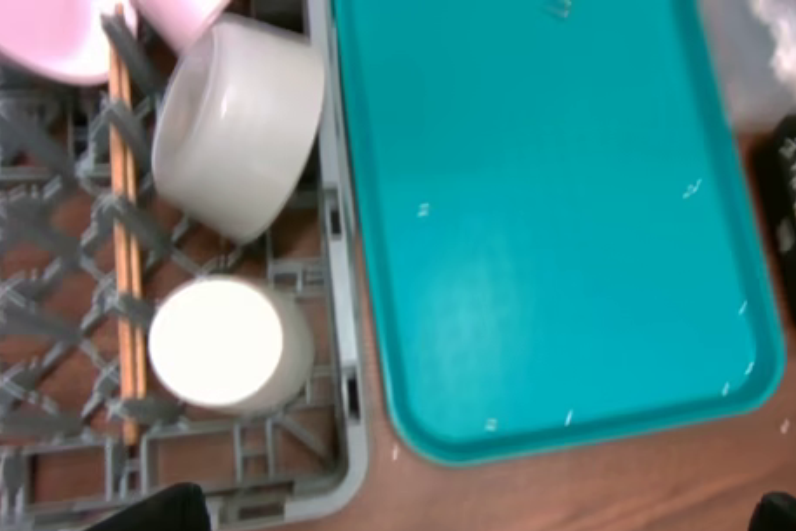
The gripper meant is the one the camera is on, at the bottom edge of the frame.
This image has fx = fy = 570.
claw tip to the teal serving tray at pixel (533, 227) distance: 347 millimeters.
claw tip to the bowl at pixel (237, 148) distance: 237 millimeters.
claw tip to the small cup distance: 197 millimeters.
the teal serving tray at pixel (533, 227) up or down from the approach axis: Down.
